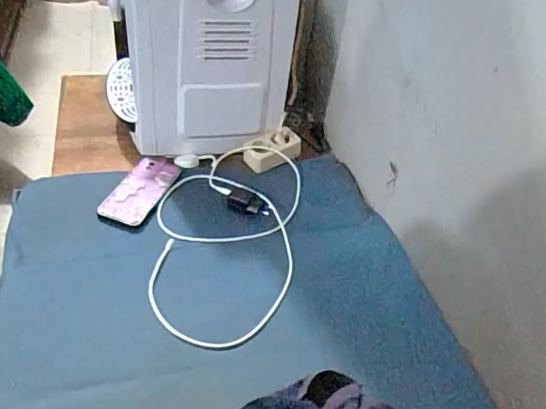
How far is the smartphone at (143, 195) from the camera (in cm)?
86.3
